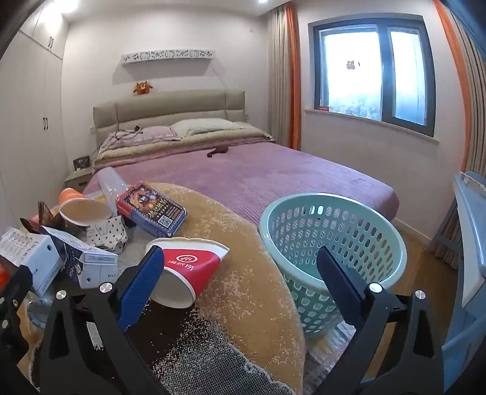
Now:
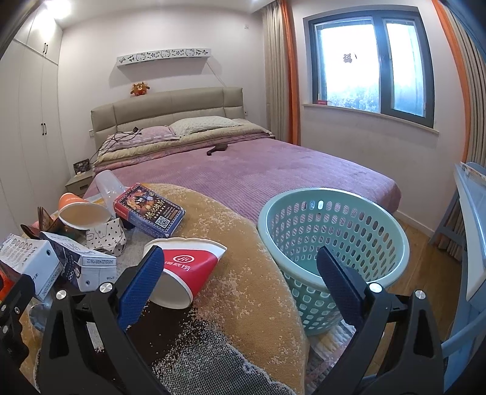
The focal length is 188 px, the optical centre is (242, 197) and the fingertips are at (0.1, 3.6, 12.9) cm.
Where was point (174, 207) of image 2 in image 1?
[177, 207]
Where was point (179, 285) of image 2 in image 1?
[182, 284]
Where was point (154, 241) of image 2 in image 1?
[156, 240]
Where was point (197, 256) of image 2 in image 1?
[200, 256]
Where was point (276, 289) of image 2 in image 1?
[277, 291]
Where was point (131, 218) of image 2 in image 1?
[133, 216]
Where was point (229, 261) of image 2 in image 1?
[231, 262]
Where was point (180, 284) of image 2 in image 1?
[183, 283]
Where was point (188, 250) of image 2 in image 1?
[191, 250]
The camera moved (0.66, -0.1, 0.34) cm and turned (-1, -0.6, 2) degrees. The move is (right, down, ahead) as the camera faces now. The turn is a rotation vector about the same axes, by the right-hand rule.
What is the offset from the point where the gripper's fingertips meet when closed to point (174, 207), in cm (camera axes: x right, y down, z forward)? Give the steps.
Match in image 1: (177, 207)
Lens distortion: small
With the camera's turn undone = (177, 207) rotated by (1, 0.6, -2) degrees = (180, 206)
Parallax in x = 180 - 174 = 6 px, too small to triangulate
Estimated depth ~ 25.8 cm
Right of the camera ~ -9.9 cm
Down from the camera ~ 1.5 cm
From the fingertips = (right, down, depth) - fingertips = (-9.9, 1.5, 25.8) - (0.1, 3.6, 12.9) = (-10.0, -2.1, 12.9) cm
If I closed now, would that point be between the fingertips? no
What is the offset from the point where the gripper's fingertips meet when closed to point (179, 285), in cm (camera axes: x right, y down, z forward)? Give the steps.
Match in image 1: (182, 284)
Lens distortion: too large to triangulate
Estimated depth ~ 13.8 cm
Right of the camera ~ -5.3 cm
Down from the camera ~ 7.3 cm
From the fingertips = (right, down, depth) - fingertips = (-5.3, 7.3, 13.8) - (0.1, 3.6, 12.9) = (-5.4, 3.7, 0.9) cm
If I closed now, would that point be between the fingertips? no
